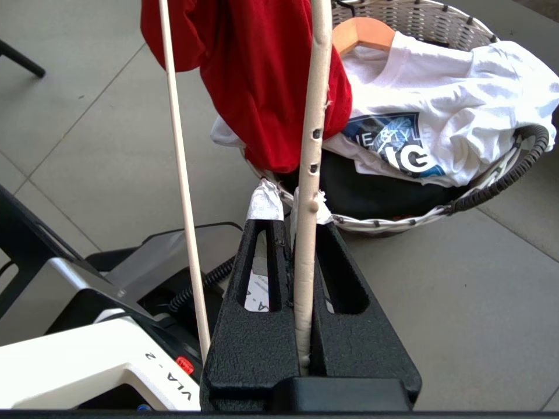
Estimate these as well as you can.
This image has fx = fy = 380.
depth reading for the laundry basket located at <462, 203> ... 17.9 inches.
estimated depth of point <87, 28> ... 40.6 inches.
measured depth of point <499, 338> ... 29.6 inches.
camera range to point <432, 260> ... 31.3 inches.
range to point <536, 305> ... 29.9 inches.
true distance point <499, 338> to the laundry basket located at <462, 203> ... 17.5 inches.
